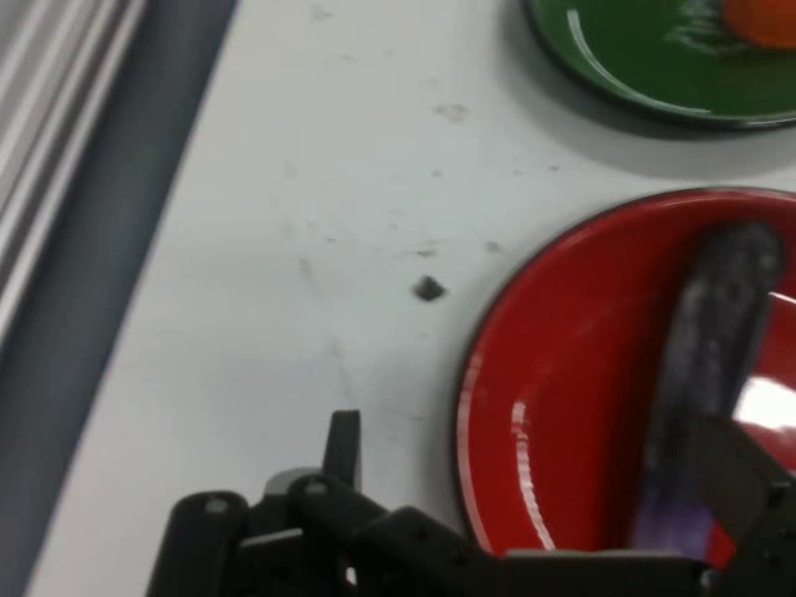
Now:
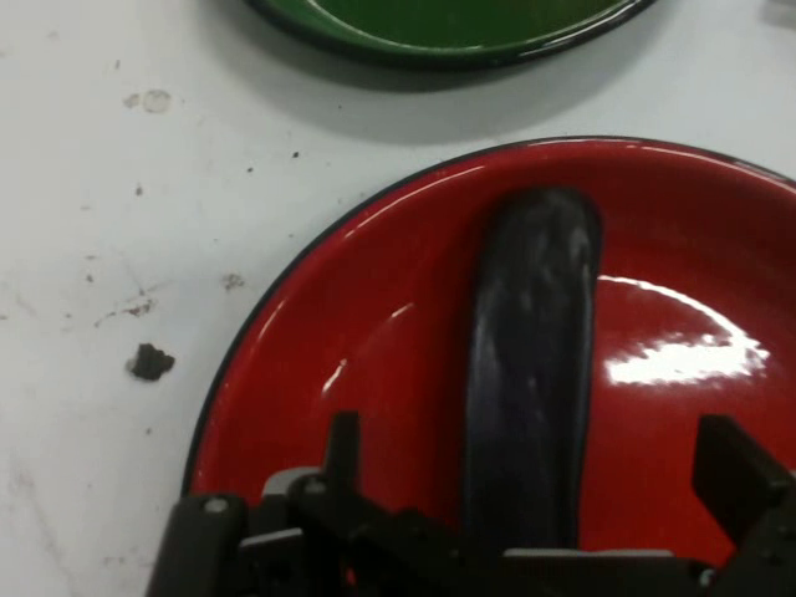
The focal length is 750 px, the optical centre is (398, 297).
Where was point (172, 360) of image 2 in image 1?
[445, 290]
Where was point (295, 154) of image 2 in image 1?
[553, 168]
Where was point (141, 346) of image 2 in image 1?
[424, 277]
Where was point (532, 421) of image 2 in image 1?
[712, 374]
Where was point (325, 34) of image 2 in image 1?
[597, 85]
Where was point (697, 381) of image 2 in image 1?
out of view
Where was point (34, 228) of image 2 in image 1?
[360, 184]
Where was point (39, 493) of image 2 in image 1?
[345, 357]
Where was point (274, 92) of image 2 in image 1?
[543, 120]
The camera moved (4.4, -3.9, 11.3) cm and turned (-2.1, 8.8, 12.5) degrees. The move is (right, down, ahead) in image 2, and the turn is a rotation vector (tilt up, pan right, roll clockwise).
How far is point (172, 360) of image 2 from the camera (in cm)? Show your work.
Same point in image 1: (445, 290)
Lens distortion: small
With the camera's turn undone = (445, 290) rotated by (2.1, -8.8, -12.5) degrees = (325, 265)
Parallax in x = 325 - 172 = 153 px
Pixels from centre = 325 - 398 = -73 px
Depth = (focal length × move right - pixels from centre × move ahead) / parallax = (750 × 4.4 - (-73) × 11.3) / 153 = (3300 - (-824.9)) / 153 = 4124.9 / 153 = 27.0 cm
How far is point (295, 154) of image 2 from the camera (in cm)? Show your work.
Same point in image 1: (553, 168)
Lens distortion: small
With the camera's turn undone = (553, 168) rotated by (2.1, -8.8, -12.5) degrees = (403, 124)
Parallax in x = 403 - 295 = 108 px
Pixels from centre = 403 - 398 = 5 px
Depth = (focal length × move right - pixels from centre × move ahead) / parallax = (750 × 4.4 - 5 × 11.3) / 108 = (3300 - 56.5) / 108 = 3243.5 / 108 = 30.0 cm
